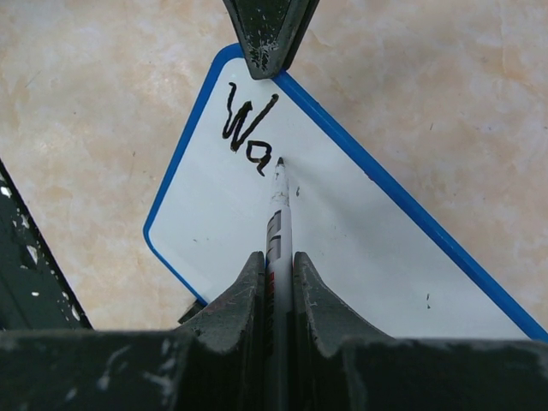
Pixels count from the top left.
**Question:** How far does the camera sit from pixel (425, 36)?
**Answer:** 34 centimetres

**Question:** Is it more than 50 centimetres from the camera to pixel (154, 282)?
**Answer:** no

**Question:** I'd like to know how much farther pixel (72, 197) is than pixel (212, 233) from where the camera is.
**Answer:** 9 centimetres

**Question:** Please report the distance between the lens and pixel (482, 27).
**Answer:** 34 centimetres

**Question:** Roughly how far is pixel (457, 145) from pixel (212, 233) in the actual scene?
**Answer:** 24 centimetres

